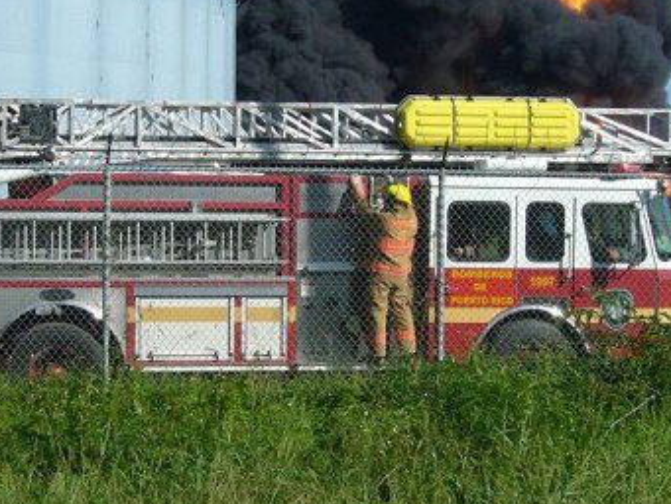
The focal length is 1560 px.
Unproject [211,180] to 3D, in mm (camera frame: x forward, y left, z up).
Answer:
(13094, 1044, 605)

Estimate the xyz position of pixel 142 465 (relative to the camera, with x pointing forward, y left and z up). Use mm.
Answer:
(9077, 1122, -1241)

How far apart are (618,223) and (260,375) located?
144 inches

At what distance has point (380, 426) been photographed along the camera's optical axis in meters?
9.62

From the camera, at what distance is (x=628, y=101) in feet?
148

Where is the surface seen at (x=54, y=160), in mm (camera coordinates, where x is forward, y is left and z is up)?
(15018, 2730, 887)

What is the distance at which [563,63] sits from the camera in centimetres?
4299

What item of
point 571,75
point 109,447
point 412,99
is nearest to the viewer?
point 109,447

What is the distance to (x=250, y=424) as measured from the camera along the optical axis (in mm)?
9670

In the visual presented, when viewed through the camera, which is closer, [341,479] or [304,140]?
[341,479]

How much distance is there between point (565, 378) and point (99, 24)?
25.2 meters

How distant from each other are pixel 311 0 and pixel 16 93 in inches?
575

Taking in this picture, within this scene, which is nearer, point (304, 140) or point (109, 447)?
point (109, 447)

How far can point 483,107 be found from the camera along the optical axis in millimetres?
14962

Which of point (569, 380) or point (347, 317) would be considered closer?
point (569, 380)

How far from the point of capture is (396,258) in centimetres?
1316

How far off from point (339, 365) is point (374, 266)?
879 millimetres

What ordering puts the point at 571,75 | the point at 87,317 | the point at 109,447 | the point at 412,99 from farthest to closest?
the point at 571,75 → the point at 412,99 → the point at 87,317 → the point at 109,447

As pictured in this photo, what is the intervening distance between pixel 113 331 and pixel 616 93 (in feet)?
110

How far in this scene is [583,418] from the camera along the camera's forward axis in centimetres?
1001

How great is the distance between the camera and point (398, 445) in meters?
9.46

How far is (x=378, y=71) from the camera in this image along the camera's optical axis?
44794mm

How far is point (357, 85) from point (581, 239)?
2967cm
